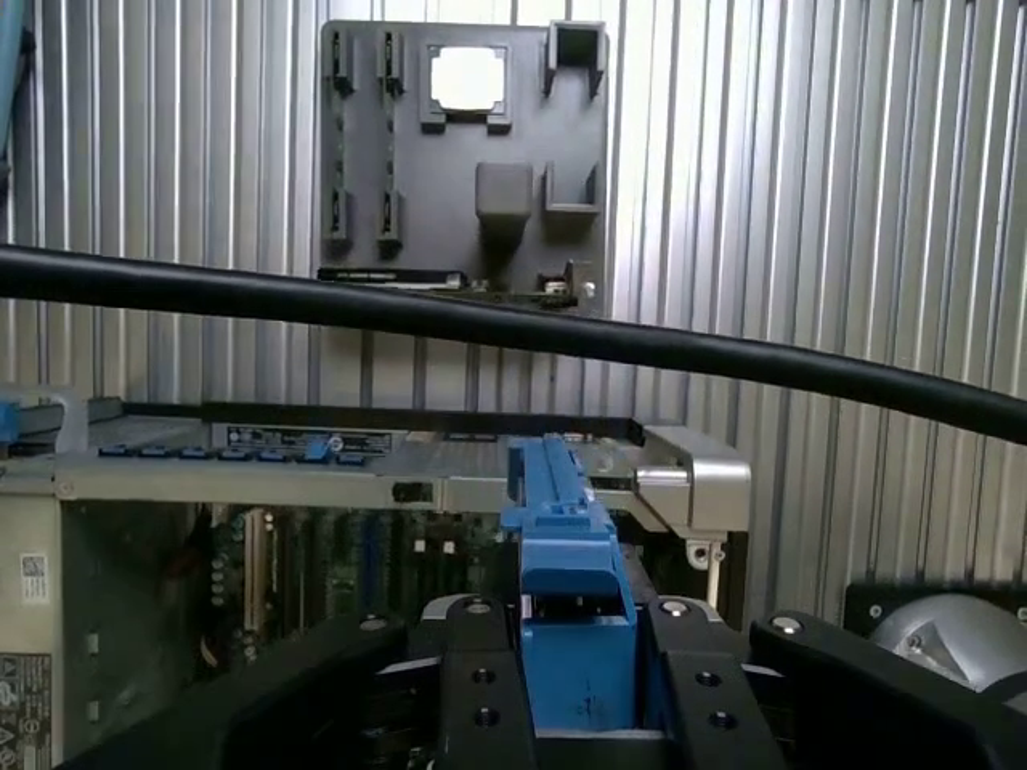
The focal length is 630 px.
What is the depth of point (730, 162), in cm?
46.8
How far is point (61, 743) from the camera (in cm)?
31.7
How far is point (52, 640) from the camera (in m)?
0.31
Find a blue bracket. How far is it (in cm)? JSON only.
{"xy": [580, 656], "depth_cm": 11.0}
